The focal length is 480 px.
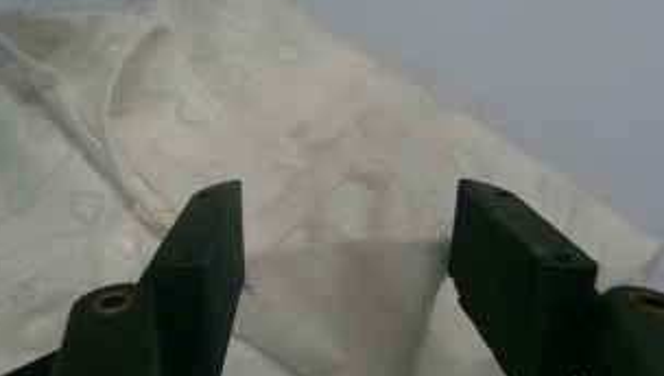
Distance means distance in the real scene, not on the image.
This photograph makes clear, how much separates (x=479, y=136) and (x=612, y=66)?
8.0 cm

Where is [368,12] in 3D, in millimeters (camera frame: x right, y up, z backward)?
(19, 94, -254)

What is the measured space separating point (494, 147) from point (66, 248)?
0.172 meters

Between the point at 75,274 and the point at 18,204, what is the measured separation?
4.5cm

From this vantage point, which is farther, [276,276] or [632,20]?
[632,20]

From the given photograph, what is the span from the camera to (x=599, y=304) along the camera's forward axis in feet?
0.232

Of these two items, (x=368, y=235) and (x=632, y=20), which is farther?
(x=632, y=20)

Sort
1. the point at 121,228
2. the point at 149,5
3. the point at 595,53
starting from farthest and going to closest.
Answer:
the point at 149,5
the point at 595,53
the point at 121,228

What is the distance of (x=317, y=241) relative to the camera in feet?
0.535

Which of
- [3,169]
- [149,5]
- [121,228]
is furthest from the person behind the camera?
[149,5]

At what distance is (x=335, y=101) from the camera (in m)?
0.207

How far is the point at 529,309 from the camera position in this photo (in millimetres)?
75

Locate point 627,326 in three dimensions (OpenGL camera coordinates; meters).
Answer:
(0.038, -0.018, -0.064)

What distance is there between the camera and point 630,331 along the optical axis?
6.3cm

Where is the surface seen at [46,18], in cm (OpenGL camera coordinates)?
(-12.4, 7.4, -19.8)

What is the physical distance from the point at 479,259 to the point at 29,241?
0.540 ft

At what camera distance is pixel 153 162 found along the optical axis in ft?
0.607

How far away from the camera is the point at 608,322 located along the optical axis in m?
0.067

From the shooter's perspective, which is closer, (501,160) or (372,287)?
(372,287)

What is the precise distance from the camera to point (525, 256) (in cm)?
7.6

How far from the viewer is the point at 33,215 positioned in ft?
0.589

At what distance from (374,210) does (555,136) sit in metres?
0.088

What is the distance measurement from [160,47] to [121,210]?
0.076m
